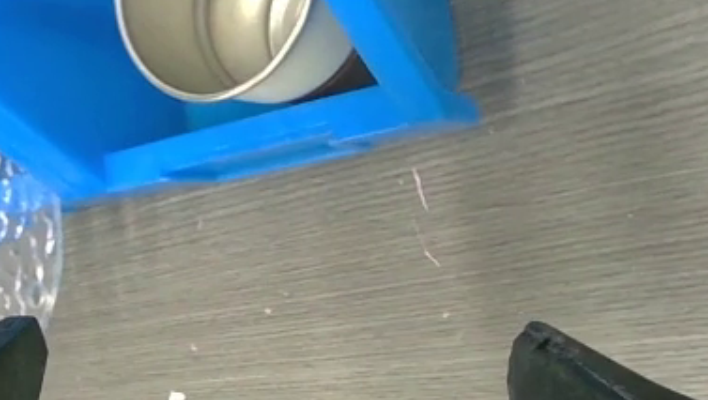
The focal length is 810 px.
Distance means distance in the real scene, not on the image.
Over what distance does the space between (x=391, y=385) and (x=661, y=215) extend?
11.7 cm

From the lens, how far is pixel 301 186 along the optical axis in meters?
0.336

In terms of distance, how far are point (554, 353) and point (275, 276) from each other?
8.87 inches

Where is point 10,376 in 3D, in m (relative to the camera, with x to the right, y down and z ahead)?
(-0.056, 0.029, 0.127)

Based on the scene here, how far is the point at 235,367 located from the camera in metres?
0.350

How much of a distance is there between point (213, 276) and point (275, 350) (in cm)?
4.4

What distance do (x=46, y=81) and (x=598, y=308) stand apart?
0.700 feet

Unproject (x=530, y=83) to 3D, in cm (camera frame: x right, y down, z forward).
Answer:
(6.1, -4.0, 29.3)

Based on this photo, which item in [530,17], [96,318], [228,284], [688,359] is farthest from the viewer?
[96,318]

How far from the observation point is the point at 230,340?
1.154ft

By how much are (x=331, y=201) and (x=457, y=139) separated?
5.8 centimetres

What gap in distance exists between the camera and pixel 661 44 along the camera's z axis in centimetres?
27.3

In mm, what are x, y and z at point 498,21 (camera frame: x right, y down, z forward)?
(51, -63, 298)

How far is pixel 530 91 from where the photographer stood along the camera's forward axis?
0.293 m

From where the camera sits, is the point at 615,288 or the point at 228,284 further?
the point at 228,284

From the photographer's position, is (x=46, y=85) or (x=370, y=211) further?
(x=370, y=211)

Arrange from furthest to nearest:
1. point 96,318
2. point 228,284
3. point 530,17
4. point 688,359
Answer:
point 96,318, point 228,284, point 530,17, point 688,359

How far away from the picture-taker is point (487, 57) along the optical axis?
0.300m

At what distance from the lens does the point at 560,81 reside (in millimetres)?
288

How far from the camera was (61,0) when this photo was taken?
0.308m

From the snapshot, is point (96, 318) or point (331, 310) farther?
point (96, 318)

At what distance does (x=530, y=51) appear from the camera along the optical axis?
29.3 cm
